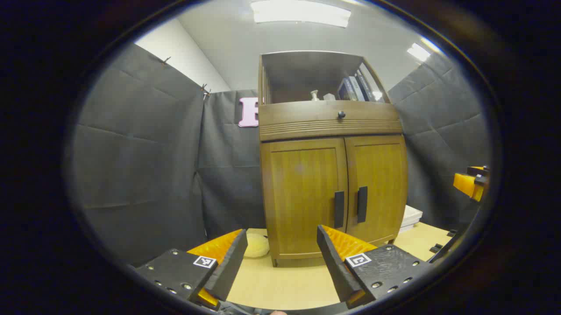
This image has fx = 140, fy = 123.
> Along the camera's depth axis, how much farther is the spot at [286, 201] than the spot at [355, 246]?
Around 30.5 centimetres.
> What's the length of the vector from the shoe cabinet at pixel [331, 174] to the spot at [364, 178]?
Around 10.9 centimetres.
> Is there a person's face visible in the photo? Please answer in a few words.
No, there is not.
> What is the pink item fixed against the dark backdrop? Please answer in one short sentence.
It is a decoration that looks like a capital letter.
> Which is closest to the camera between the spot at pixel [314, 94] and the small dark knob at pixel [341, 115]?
The small dark knob.
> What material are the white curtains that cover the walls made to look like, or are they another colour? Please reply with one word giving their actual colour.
Black
